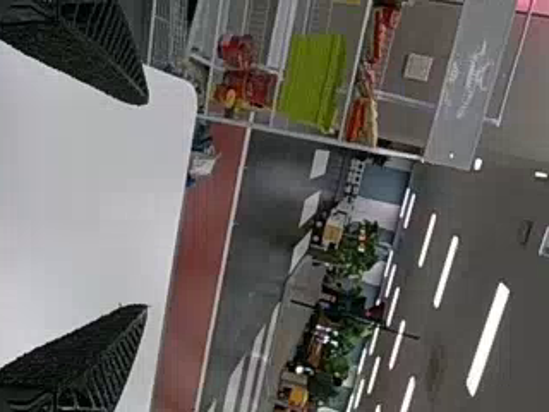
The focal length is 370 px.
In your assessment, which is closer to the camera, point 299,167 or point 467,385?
point 467,385

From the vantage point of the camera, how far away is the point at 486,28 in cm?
139.0

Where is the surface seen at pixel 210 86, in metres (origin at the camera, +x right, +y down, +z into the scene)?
(-0.252, -0.472, 1.484)

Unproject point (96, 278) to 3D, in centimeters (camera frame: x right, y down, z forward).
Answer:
(-19.2, 7.9, 41.6)

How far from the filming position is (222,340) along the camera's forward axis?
3.882m

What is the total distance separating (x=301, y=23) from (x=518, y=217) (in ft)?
11.886

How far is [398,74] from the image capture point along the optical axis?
75.74 inches

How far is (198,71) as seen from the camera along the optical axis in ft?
5.730

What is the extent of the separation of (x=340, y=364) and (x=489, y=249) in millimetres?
7173

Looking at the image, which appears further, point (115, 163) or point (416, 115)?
point (416, 115)

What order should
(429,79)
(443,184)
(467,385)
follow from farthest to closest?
(443,184) > (467,385) > (429,79)

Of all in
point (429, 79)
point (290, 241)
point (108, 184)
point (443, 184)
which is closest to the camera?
point (108, 184)

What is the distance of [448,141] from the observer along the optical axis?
59.27 inches

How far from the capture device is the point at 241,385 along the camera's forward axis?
16.633ft

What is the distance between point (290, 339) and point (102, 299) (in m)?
8.239

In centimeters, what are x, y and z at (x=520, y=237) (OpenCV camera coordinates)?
(253.1, 32.7, 363.6)

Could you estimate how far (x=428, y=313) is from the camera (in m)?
6.690

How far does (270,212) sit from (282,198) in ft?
1.570

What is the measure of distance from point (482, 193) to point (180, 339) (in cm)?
468.0

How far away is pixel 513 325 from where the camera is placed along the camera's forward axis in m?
3.419

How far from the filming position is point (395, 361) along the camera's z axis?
7.891 m

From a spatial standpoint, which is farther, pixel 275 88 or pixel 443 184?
pixel 443 184

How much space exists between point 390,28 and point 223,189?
1.826 meters
